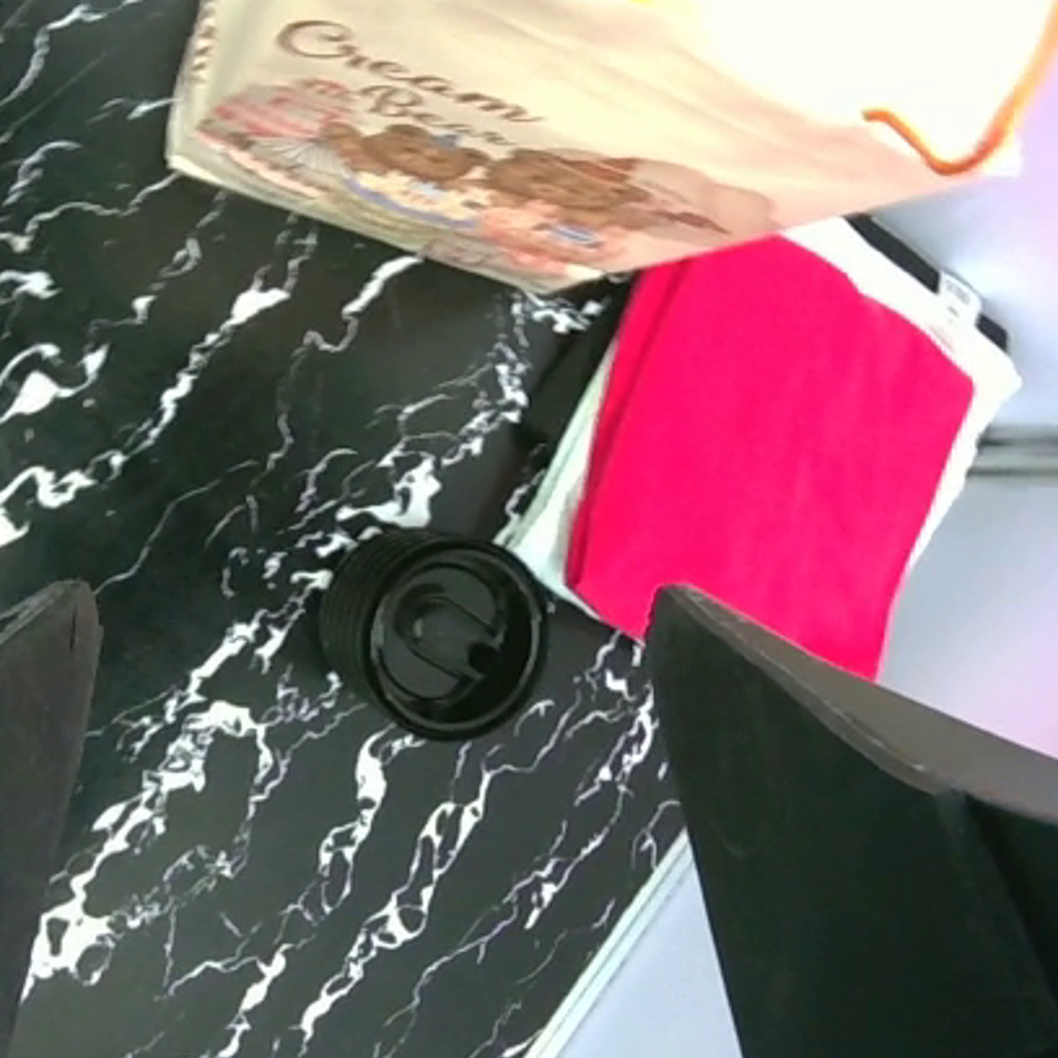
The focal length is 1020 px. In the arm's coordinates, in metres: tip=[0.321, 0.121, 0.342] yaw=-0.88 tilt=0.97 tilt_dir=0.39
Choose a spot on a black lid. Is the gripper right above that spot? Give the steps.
Black lid: at (431, 621)
Where the gripper would land: (80, 542)
Gap right in the picture ≈ 0.144 m
Gap up in the picture ≈ -0.036 m
Picture right, in the arm's axes = (cos(yaw), sin(yaw)) = (cos(-0.88), sin(-0.88)) = (0.637, -0.771)
Picture up, in the arm's axes = (-sin(yaw), cos(yaw)) = (0.771, 0.637)
Move = gap right × picture right + gap up × picture up = 0.144 × (0.637, -0.771) + (-0.036) × (0.771, 0.637) = (0.064, -0.134) m
Goal = tip + move = (0.321, 0.121) + (0.064, -0.134) = (0.385, -0.013) m
Length of the move = √(0.064² + (-0.134)²) = 0.148 m
Lined up (within 0.02 m)? 0.148 ≥ 0.02, so no
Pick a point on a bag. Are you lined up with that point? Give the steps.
Bag: at (540, 63)
Where the gripper would land: (80, 542)
Gap right in the picture ≈ 0.098 m
Gap up in the picture ≈ 0.140 m
Picture right, in the arm's axes = (cos(yaw), sin(yaw)) = (cos(-0.88), sin(-0.88)) = (0.637, -0.771)
Picture up, in the arm's axes = (-sin(yaw), cos(yaw)) = (0.771, 0.637)
Move = gap right × picture right + gap up × picture up = 0.098 × (0.637, -0.771) + 0.140 × (0.771, 0.637) = (0.170, 0.014) m
Goal = tip + move = (0.321, 0.121) + (0.170, 0.014) = (0.491, 0.135) m
Length of the move = √(0.170² + 0.014²) = 0.171 m
Lined up (within 0.02 m)? 0.171 ≥ 0.02, so no
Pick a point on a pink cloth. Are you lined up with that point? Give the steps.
Pink cloth: at (781, 418)
Where the gripper would land: (80, 542)
Gap right in the picture ≈ 0.352 m
Gap up in the picture ≈ 0.060 m
Picture right, in the arm's axes = (cos(yaw), sin(yaw)) = (cos(-0.88), sin(-0.88)) = (0.637, -0.771)
Picture up, in the arm's axes = (-sin(yaw), cos(yaw)) = (0.771, 0.637)
Move = gap right × picture right + gap up × picture up = 0.352 × (0.637, -0.771) + 0.060 × (0.771, 0.637) = (0.270, -0.233) m
Goal = tip + move = (0.321, 0.121) + (0.270, -0.233) = (0.591, -0.112) m
Length of the move = √(0.270² + (-0.233)²) = 0.357 m
Lined up (within 0.02 m)? 0.357 ≥ 0.02, so no
